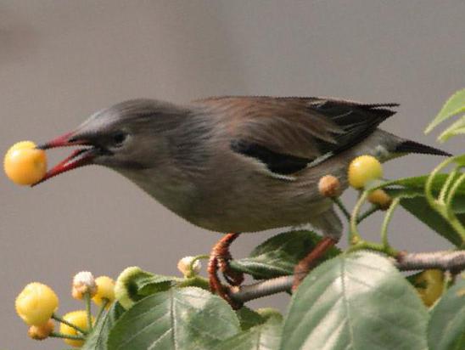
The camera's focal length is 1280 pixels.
Nearer to camera: the bird, or the small yellow fruit at pixel x=25, y=163? Return JSON. -> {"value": "small yellow fruit"}
For this image, determine the depth of the green leaf at pixel x=280, y=255. Report lengths in mm. Return JSON. -> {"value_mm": 641}
Going by depth from the camera, is the surface at x=425, y=257 the nearer one relative to the surface at x=256, y=217? Return JSON. -> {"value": true}
Tell me how far into the scene the surface at x=142, y=111 sits, measured from the camera. Report lengths in mm. Return JSON. -> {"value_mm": 687}
Say the depth of the surface at x=40, y=176. Report lengths in mm. Return JSON. -> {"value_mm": 613}
how far is it the small yellow fruit at pixel x=25, y=163 to the bird at pixel x=236, y=160
Report lengths in mm. Return JSON. -> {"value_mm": 168}
